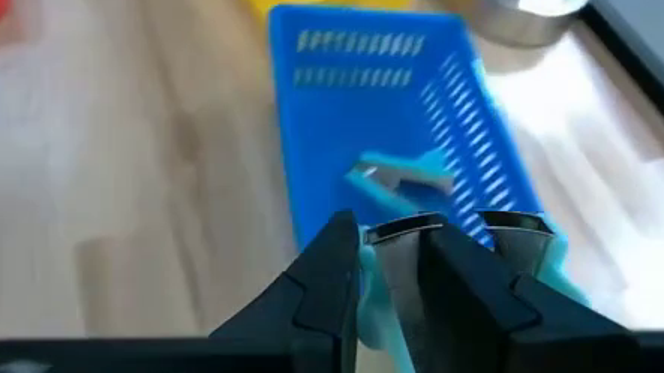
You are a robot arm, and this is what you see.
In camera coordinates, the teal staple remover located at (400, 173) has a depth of 0.267 meters.
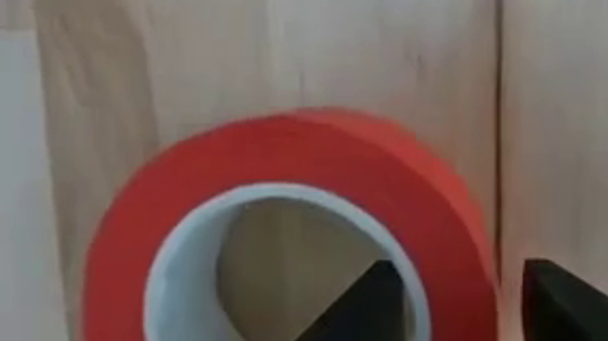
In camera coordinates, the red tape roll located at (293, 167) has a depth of 0.100 meters.
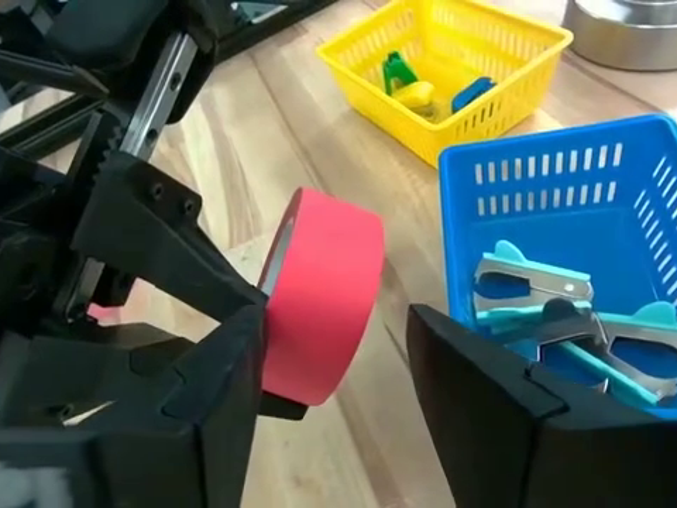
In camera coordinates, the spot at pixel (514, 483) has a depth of 0.067 meters.
